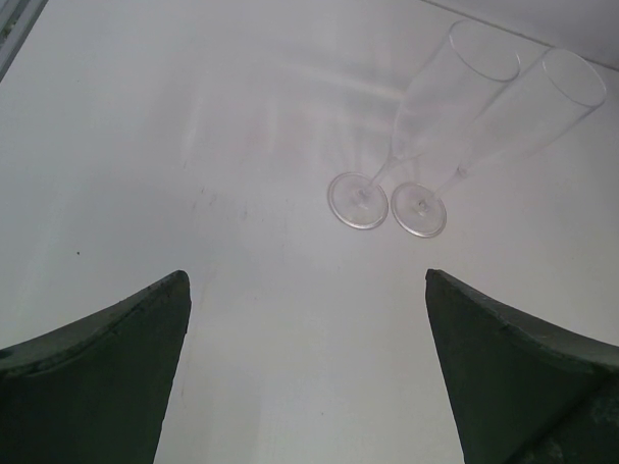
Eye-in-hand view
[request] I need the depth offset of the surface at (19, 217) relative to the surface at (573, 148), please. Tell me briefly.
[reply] -25.0 centimetres, approximately.
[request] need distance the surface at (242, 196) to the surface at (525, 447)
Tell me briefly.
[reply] Roughly 34.5 centimetres in a straight line.
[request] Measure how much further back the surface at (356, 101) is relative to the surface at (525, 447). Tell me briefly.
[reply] The gap is 41.4 centimetres.
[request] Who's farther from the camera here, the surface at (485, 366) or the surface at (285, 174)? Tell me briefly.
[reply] I think the surface at (285, 174).
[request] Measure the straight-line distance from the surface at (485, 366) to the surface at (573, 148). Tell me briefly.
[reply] approx 61.7 centimetres
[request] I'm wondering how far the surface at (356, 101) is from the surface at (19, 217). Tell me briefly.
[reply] Best guess: 37.5 centimetres.
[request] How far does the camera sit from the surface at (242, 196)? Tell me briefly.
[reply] Depth: 39.7 centimetres.
